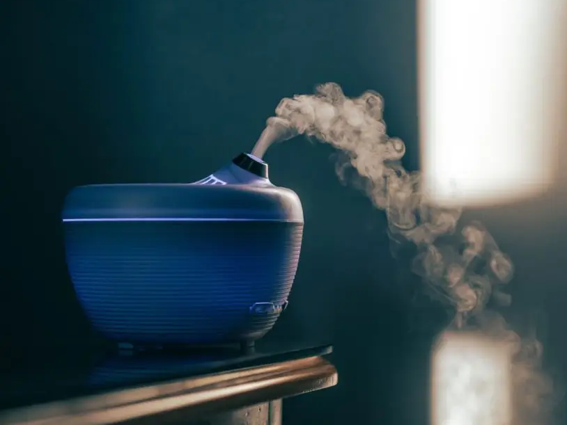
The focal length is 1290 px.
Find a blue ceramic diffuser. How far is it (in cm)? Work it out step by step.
Pixel: (184, 256)
Endpoints: (69, 266), (301, 243)
Span in the image = sqrt((301 - 69)^2 + (266 - 243)^2) = 233 px
Physical span ≈ 17.0 cm
Depth = focal length * physical span / span in the image = 1290 * 17.0 / 233 = 94.1 cm
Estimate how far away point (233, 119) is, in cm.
123.0
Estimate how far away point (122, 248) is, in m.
0.93
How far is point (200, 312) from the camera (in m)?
0.94
